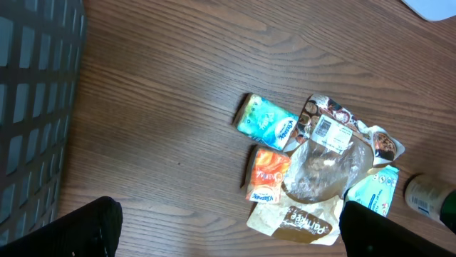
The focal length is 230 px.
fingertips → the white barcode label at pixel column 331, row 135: 0.273 m
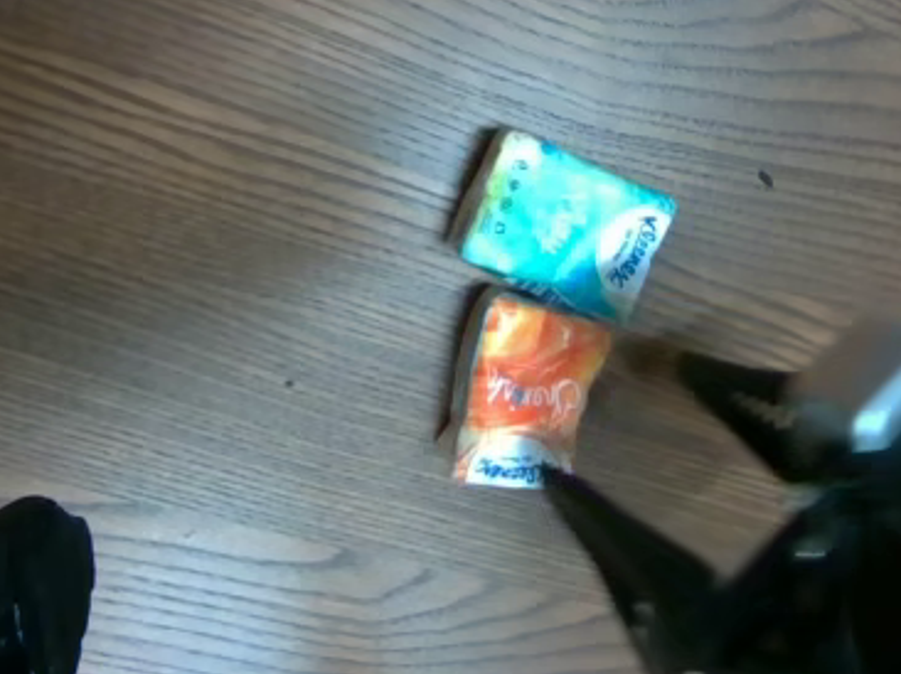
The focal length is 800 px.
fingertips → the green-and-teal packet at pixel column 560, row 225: 0.215 m
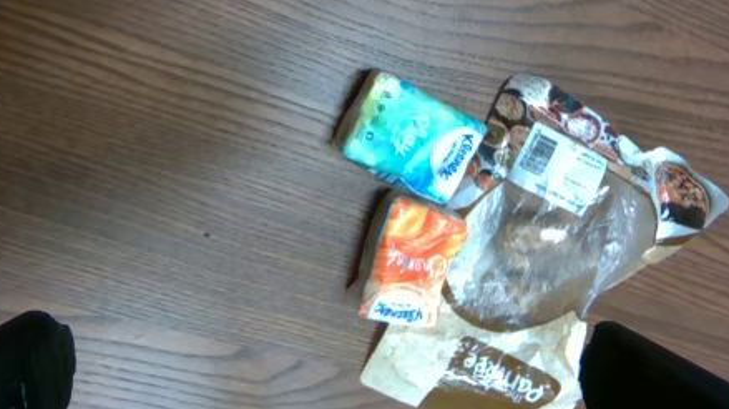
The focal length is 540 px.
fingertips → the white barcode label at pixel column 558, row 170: 0.271 m
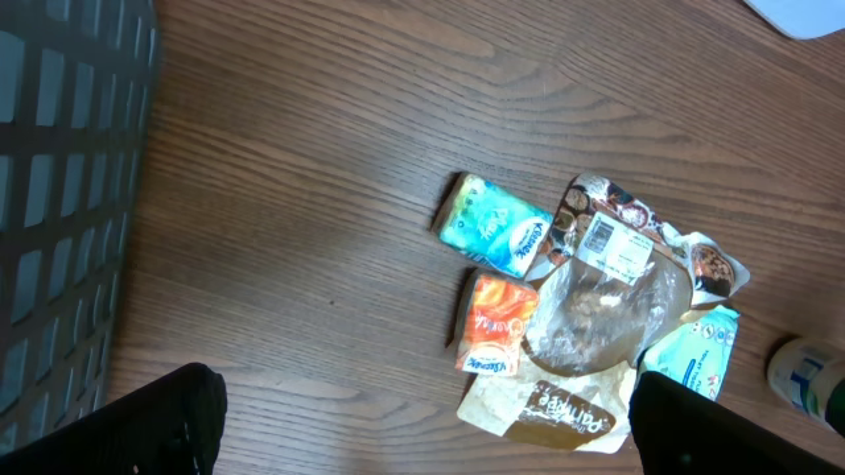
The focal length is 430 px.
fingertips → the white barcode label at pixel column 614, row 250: 0.273 m
